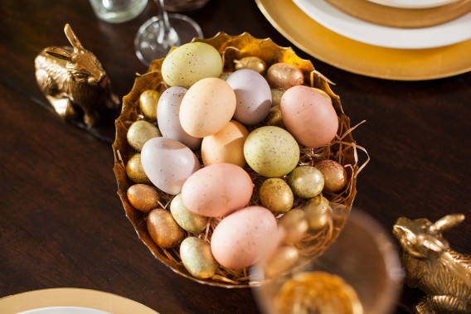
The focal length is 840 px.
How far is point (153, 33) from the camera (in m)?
0.868
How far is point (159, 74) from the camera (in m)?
0.770
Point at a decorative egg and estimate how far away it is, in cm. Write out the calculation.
Location: (217, 190)
Edges: (182, 198), (251, 182)
Size in pixels = sqrt((251 - 182)^2 + (198 - 182)^2) = 71 px
True size ≈ 5.8 cm
Distance = focal length * true size / size in pixels = 840 * 5.8 / 71 = 68.6 cm
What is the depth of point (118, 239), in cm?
75.2
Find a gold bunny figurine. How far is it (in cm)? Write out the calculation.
Location: (74, 80)
Edges: (49, 47), (99, 118)
Size in pixels = sqrt((99 - 49)^2 + (118 - 47)^2) = 87 px
True size ≈ 8.1 cm
Distance = focal length * true size / size in pixels = 840 * 8.1 / 87 = 78.2 cm
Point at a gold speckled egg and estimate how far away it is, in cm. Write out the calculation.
Location: (164, 229)
Edges: (150, 212), (177, 245)
Size in pixels = sqrt((177 - 150)^2 + (245 - 212)^2) = 43 px
True size ≈ 3.6 cm
Distance = focal length * true size / size in pixels = 840 * 3.6 / 43 = 70.3 cm
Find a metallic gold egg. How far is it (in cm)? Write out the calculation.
Location: (186, 216)
Edges: (171, 201), (202, 230)
Size in pixels = sqrt((202 - 171)^2 + (230 - 201)^2) = 42 px
True size ≈ 3.6 cm
Distance = focal length * true size / size in pixels = 840 * 3.6 / 42 = 72.0 cm
